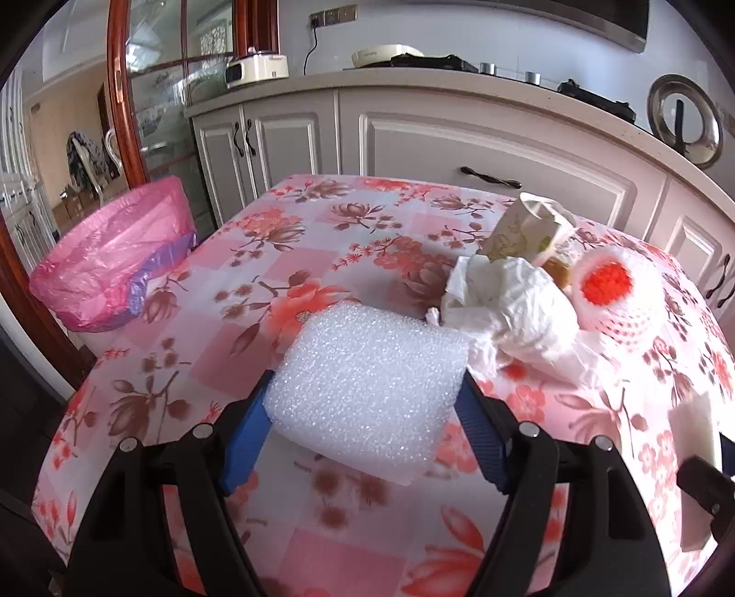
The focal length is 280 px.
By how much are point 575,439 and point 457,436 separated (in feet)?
0.270

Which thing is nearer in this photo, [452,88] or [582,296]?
[582,296]

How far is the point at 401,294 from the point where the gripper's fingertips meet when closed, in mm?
107

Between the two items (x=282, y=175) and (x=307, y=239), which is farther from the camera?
(x=282, y=175)

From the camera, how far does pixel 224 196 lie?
102.2cm

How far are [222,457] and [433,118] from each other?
610 millimetres

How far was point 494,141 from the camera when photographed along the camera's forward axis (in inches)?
17.51

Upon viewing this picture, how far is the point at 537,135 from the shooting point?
15.14 inches

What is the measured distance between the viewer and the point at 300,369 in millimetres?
110

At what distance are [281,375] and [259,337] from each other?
0.097 m

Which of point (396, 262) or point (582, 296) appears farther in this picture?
point (396, 262)

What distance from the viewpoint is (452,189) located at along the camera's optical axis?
0.402 m

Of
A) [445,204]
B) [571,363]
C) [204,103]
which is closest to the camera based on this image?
[571,363]

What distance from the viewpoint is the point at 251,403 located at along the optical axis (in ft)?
0.306

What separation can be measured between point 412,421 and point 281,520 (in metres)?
0.090

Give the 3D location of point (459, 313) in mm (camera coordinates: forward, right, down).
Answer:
(145, 49, 6)

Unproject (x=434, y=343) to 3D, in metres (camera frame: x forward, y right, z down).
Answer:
(0.117, 0.029, 0.017)

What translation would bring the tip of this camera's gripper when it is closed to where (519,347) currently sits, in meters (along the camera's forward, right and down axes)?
(0.009, 0.085, -0.010)

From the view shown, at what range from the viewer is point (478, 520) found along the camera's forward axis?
10.3 cm

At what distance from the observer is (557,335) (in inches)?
5.13

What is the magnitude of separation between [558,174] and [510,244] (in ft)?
1.284

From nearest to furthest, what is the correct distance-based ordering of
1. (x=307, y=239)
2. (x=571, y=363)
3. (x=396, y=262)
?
(x=571, y=363)
(x=396, y=262)
(x=307, y=239)

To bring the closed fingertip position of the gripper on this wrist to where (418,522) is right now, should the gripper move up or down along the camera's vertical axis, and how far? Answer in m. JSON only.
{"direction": "down", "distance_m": 0.073}

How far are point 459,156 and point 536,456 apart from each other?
574 mm

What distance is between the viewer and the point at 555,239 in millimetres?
161

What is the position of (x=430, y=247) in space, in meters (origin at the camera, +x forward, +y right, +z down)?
(0.277, 0.064, -0.055)

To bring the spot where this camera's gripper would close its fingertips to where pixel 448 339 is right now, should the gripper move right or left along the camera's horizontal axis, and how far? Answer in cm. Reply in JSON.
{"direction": "right", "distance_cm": 3.5}
